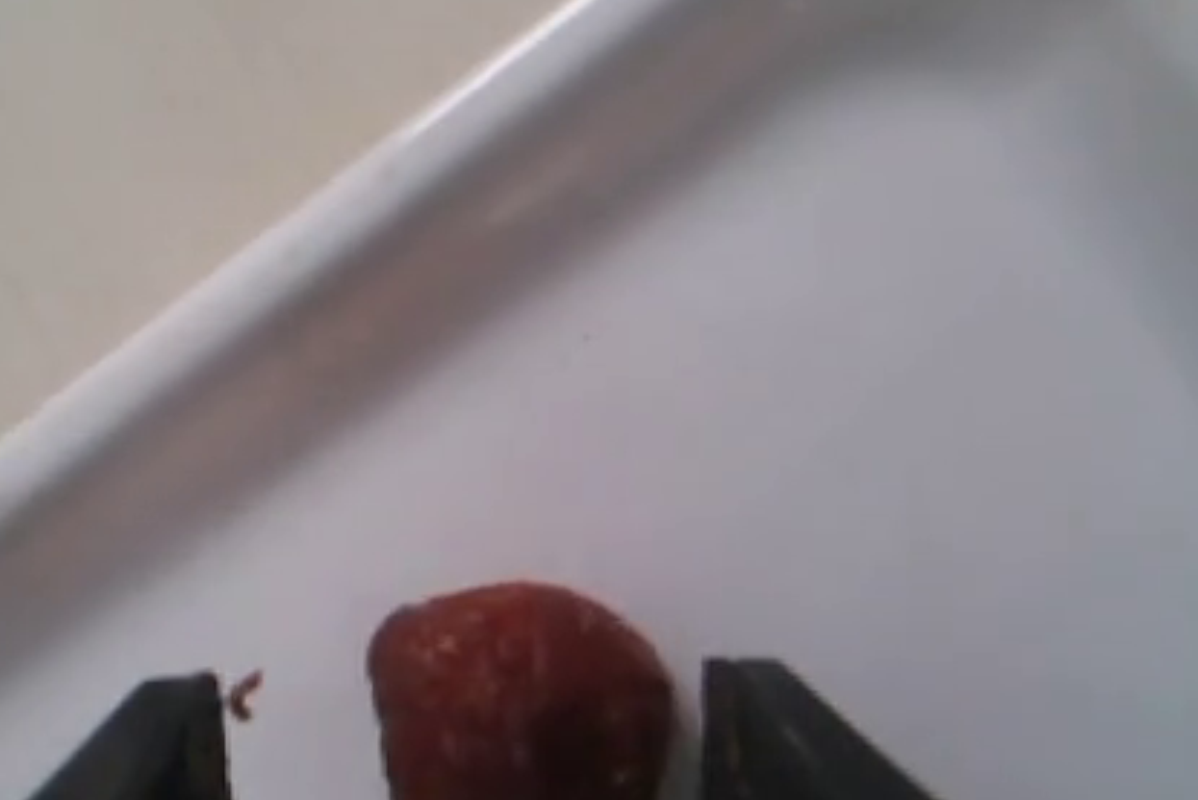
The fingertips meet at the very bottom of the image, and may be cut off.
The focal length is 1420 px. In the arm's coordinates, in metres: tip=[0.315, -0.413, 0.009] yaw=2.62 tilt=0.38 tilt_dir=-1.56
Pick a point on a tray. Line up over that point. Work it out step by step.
Tray: pixel (870, 301)
Spot straight below the gripper: (458, 773)
Error right in the picture ≈ 0.035 m
Error up in the picture ≈ 0.040 m
Picture right, in the arm's axes = (cos(yaw), sin(yaw)) = (cos(2.62), sin(2.62)) = (-0.867, 0.498)
Picture up, in the arm's axes = (-sin(yaw), cos(yaw)) = (-0.498, -0.867)
Move = error right × picture right + error up × picture up = 0.035 × (-0.867, 0.498) + 0.040 × (-0.498, -0.867) = (-0.050, -0.017) m
Goal = tip + move = (0.315, -0.413) + (-0.050, -0.017) = (0.265, -0.430) m
Distance to move = √((-0.050)² + (-0.017)²) = 0.053 m
Lined up before the move (within 0.02 m)? 0.053 ≥ 0.02, so no
